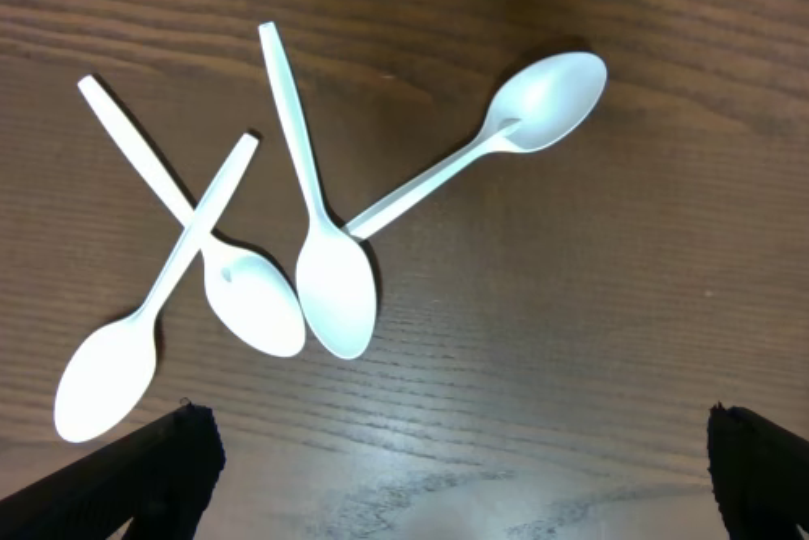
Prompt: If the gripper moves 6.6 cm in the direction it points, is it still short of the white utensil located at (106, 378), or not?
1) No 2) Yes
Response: 2

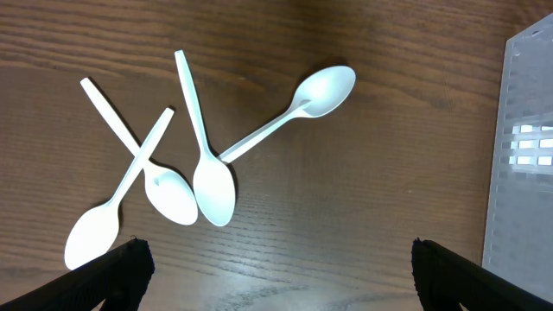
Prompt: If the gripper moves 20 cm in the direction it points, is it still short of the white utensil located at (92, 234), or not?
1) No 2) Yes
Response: 1

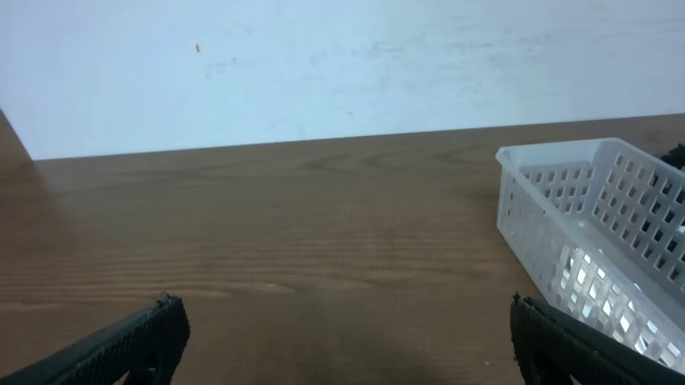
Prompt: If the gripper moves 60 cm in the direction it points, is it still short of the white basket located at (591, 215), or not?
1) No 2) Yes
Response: 1

